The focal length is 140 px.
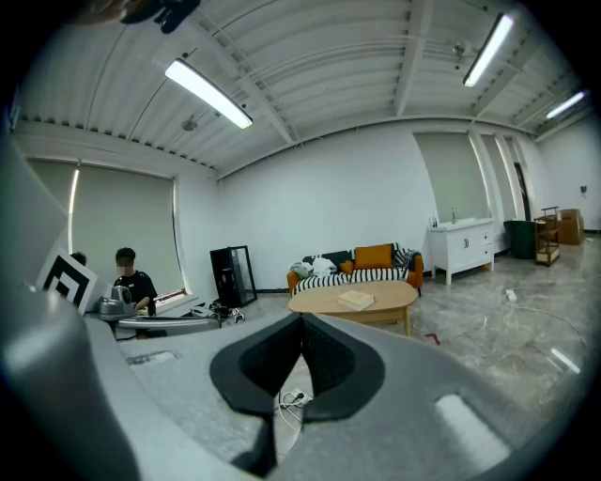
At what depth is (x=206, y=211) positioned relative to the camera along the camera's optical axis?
254.4cm

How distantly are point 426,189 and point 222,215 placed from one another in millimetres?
3982

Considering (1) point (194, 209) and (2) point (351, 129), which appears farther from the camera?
(1) point (194, 209)

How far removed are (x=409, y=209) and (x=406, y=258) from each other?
879 millimetres

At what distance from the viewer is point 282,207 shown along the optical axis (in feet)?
8.285

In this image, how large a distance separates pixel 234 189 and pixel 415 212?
3.476 metres

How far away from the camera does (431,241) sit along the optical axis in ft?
5.677

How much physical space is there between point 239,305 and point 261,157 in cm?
272.8

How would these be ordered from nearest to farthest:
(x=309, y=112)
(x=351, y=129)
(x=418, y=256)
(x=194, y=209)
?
(x=418, y=256) < (x=309, y=112) < (x=351, y=129) < (x=194, y=209)

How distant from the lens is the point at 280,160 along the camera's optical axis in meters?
2.473

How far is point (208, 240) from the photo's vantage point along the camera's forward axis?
251.9cm

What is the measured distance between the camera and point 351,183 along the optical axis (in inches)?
83.83

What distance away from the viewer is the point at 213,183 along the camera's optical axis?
2.762 m

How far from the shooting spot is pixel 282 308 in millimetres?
2015

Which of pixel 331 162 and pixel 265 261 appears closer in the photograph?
pixel 331 162

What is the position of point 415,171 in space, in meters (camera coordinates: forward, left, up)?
(1.785, -1.828, 1.149)

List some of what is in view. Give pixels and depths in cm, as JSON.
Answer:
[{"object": "book", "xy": [356, 300], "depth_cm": 86.6}]

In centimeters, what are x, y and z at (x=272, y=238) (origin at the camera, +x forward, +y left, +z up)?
(263.0, 54.9, 8.5)
